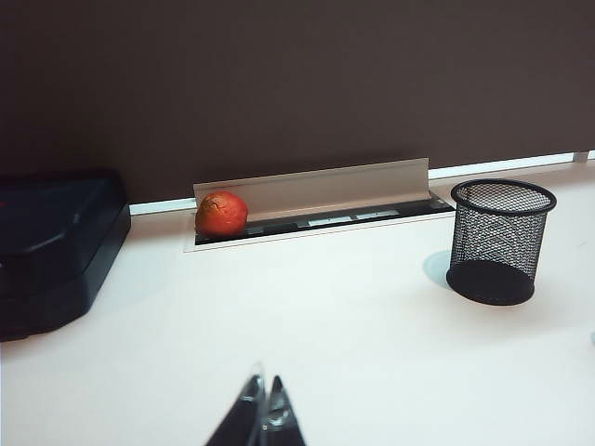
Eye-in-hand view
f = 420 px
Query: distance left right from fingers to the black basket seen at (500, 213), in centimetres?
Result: To be in line with the black basket seen at (500, 213), the fingertips should slide 17.8 centimeters to the right.
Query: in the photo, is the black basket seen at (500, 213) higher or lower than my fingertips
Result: In the photo, the black basket seen at (500, 213) appears higher than the fingertips.
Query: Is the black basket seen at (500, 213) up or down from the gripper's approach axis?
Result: In gripper coordinates, pointing straight at the black basket seen at (500, 213) requires the gripper to move down.
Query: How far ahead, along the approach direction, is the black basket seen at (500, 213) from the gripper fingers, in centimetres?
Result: For the fingertips to be even with the black basket seen at (500, 213), the arm must advance 26.8 centimeters.
